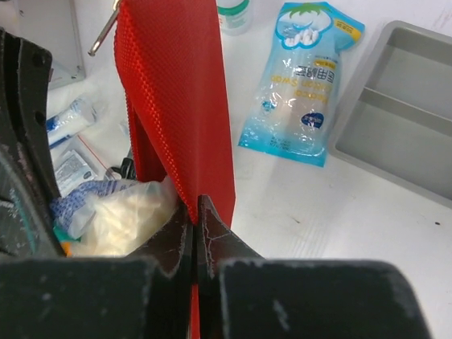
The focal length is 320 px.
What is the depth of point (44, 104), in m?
0.165
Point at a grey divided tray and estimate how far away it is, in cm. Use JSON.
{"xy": [396, 128], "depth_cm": 31.8}
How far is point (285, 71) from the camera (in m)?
0.338
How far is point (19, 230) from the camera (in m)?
0.131
